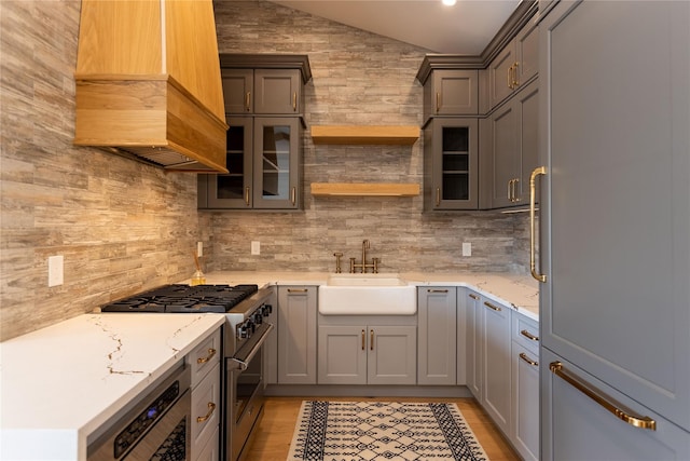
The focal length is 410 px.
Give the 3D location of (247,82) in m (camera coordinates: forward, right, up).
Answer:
(3.13, -0.75, 1.13)

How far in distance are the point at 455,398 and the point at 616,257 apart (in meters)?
2.31

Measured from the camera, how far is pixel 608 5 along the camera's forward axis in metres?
1.05

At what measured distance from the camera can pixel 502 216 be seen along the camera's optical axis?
11.5ft

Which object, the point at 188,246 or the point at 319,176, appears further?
the point at 319,176

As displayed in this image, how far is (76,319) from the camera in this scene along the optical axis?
66.4 inches

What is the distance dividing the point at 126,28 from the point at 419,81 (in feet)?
7.93

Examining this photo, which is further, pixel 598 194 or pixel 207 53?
pixel 207 53

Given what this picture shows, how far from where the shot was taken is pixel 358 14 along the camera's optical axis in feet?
10.7

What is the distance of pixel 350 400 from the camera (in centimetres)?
297

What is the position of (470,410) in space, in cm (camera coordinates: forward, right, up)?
(281, 87, -124)

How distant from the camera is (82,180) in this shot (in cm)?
176

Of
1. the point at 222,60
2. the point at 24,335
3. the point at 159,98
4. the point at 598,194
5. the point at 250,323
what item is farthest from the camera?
the point at 222,60

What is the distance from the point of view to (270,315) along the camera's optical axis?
282 centimetres

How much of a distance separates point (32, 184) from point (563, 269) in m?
1.85

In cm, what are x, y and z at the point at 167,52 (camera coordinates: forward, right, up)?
(171, -74, 74)

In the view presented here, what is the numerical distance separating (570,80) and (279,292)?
2.24m

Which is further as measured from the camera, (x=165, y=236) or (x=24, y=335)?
(x=165, y=236)

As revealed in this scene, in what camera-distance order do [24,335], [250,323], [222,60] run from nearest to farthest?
[24,335]
[250,323]
[222,60]

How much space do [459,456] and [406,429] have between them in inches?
14.8

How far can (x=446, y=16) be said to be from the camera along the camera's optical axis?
117 inches

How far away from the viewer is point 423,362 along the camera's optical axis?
2.96 metres

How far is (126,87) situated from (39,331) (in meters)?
1.00
